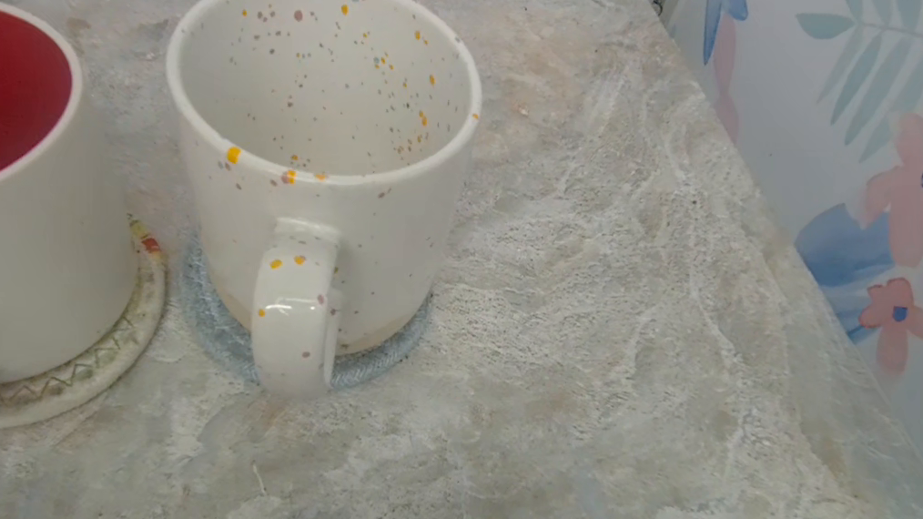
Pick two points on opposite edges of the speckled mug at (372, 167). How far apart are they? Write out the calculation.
Real size ~ 7.8 cm
Edges: (195, 203), (469, 148)
Size in pixels = sqrt((469 - 195)**2 + (203 - 148)**2) = 279 px
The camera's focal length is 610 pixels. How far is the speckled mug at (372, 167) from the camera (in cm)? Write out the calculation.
Distance from the camera = focal length * real size / size in pixels = 610 * 7.8 / 279 = 17.1 cm
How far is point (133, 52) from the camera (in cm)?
31.8
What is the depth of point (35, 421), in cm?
20.4
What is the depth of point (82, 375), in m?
0.213
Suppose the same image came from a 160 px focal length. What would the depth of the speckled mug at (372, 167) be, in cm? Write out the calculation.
Distance from the camera = focal length * real size / size in pixels = 160 * 7.8 / 279 = 4.5 cm
